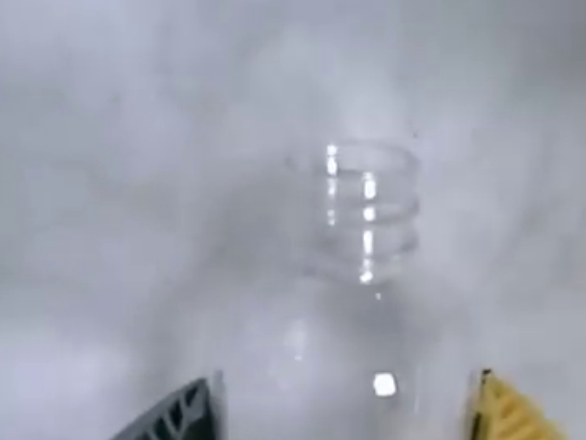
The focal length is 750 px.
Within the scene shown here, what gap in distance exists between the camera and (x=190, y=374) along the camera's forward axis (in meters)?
0.123

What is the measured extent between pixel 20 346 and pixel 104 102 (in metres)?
0.044

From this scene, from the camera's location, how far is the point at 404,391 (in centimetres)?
11.8

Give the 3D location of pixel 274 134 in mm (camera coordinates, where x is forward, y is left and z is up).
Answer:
(108, 3, 12)

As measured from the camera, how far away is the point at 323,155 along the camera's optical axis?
10.8 cm

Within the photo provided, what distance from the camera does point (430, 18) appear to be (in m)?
0.099

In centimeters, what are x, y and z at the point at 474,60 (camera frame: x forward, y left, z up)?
(10.1, -2.4, 2.1)

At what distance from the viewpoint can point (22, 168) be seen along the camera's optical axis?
111mm

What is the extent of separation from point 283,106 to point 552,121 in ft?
0.121

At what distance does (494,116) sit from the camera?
104mm

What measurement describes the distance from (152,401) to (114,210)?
36mm

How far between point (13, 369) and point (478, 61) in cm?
8.8

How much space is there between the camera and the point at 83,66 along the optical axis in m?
0.105

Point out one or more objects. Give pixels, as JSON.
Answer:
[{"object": "clear bottle", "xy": [351, 435]}]

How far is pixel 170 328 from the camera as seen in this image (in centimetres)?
12.2
